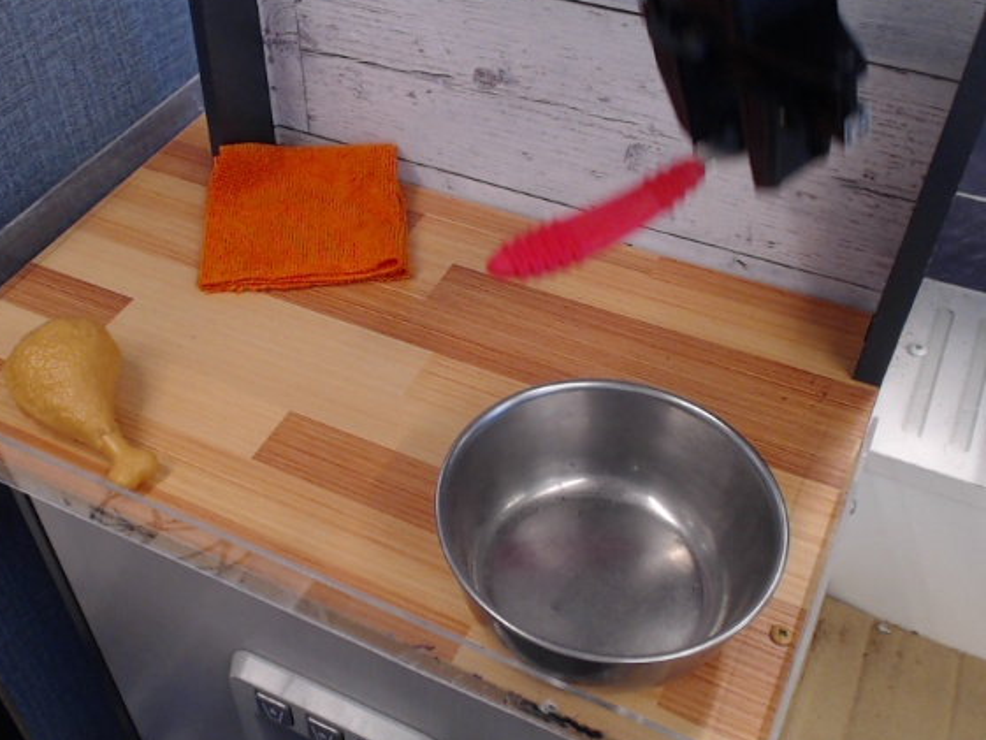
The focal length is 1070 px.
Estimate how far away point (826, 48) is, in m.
0.313
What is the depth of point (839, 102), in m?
0.318
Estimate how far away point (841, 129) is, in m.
0.321
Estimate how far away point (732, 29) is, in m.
0.327
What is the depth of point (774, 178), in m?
0.361
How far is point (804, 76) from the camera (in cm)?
32.8
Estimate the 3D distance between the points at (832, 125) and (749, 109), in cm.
2.8
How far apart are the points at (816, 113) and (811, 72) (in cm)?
1.8
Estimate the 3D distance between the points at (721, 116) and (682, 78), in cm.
3.1
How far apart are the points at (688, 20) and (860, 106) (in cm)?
7.1
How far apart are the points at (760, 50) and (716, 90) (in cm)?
6.1
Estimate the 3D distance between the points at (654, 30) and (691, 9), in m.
0.026
